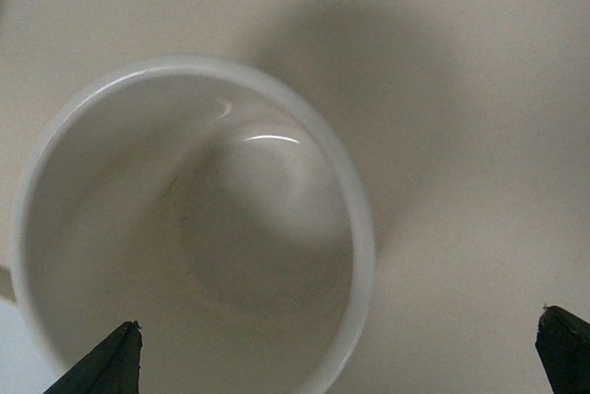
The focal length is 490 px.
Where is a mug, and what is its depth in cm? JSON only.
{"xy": [193, 203], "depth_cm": 20.4}
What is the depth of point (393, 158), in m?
0.192
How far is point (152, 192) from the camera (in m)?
0.188
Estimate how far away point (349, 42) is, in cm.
19.5
